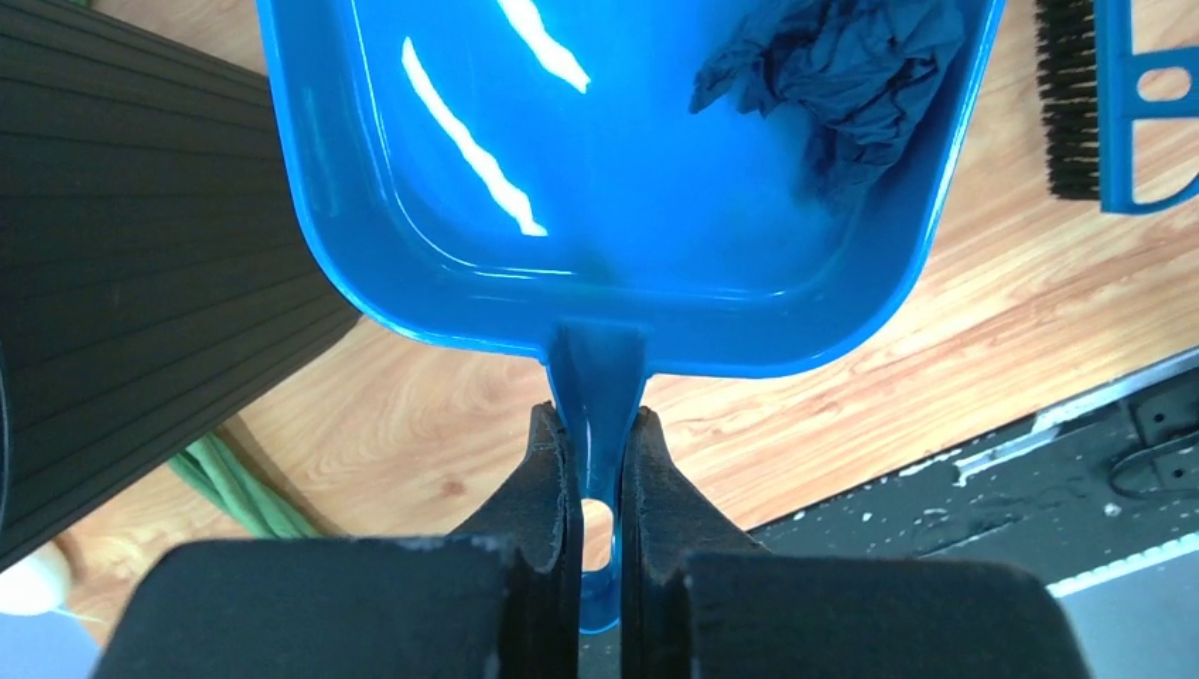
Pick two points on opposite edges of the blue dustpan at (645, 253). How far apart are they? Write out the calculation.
Physical size ≈ 11.2 cm
Edges: (314, 253), (926, 253)
Size in pixels = 926 - 314 = 612 px
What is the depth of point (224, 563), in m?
0.032
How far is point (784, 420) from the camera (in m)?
0.394
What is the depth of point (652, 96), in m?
0.114
